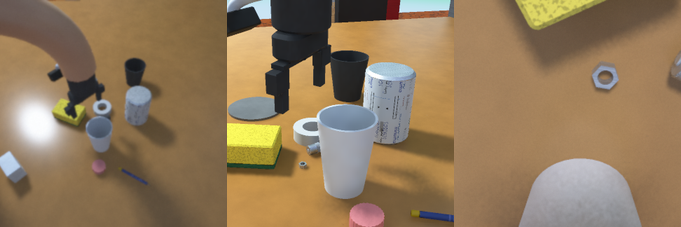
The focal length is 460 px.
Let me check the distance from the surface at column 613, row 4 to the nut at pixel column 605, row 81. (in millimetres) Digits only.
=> 32
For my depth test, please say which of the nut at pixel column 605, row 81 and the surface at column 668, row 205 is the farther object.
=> surface at column 668, row 205
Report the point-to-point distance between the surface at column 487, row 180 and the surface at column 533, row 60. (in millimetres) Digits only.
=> 66
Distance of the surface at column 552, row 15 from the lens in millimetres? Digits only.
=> 140
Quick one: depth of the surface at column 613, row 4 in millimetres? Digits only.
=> 174
